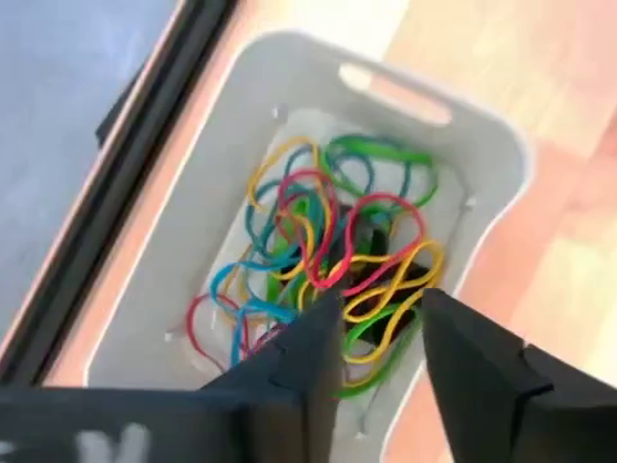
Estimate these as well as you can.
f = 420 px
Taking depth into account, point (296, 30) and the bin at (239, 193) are 0.103 m apart.
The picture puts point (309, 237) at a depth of 0.218 m.
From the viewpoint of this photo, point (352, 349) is 0.241 m away.
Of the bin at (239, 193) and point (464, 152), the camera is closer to point (464, 152).
